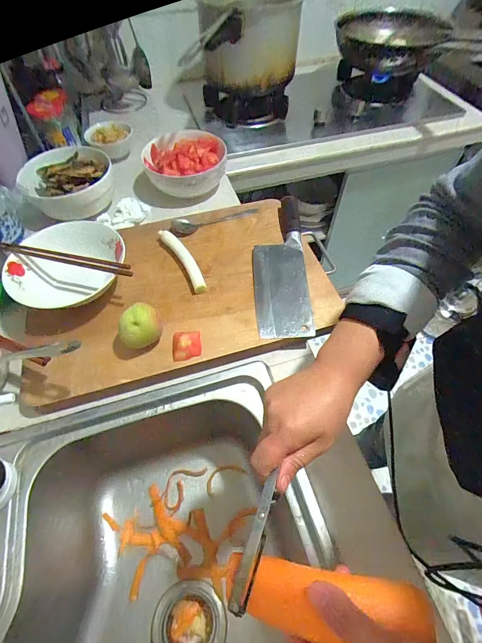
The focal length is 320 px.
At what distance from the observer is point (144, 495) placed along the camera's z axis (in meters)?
0.550

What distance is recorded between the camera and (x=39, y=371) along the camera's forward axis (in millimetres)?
442

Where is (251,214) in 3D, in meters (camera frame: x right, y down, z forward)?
(0.021, -0.210, 0.623)

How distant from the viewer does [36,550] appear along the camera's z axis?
474 mm

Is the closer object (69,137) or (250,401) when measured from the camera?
(250,401)

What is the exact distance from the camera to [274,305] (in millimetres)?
504

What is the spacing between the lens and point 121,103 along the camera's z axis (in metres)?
0.932

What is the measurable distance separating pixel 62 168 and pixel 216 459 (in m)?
0.620

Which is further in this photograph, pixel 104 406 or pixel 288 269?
pixel 288 269

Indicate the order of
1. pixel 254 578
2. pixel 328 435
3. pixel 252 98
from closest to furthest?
pixel 254 578 → pixel 328 435 → pixel 252 98

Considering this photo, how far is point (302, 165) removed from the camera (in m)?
0.786

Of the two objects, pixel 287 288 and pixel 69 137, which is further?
pixel 69 137

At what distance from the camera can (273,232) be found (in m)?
0.596

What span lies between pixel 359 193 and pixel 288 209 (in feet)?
0.737

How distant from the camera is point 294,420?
271 millimetres

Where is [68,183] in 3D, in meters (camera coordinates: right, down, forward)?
(-0.334, -0.267, 0.616)

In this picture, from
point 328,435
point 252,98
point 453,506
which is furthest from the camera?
point 252,98

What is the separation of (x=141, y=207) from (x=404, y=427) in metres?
0.667

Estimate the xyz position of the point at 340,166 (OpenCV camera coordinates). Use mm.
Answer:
(259, -403, 825)

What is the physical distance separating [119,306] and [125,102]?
766mm

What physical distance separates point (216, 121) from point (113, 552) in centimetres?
93.9

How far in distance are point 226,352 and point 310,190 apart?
0.673 m

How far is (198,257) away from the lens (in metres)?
0.555
